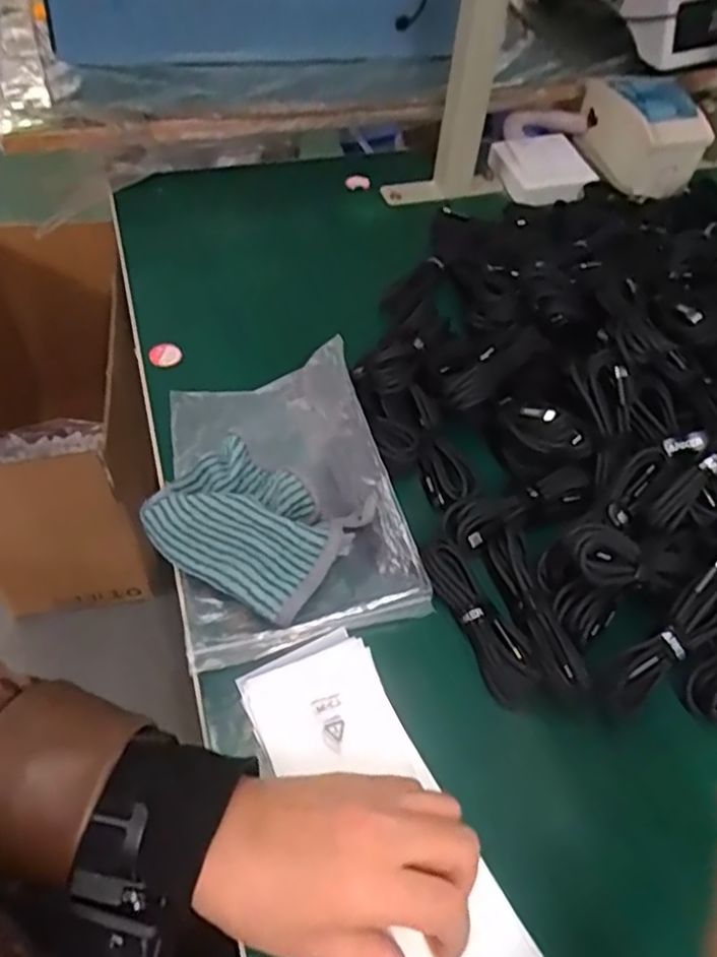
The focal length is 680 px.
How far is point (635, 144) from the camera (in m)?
0.684
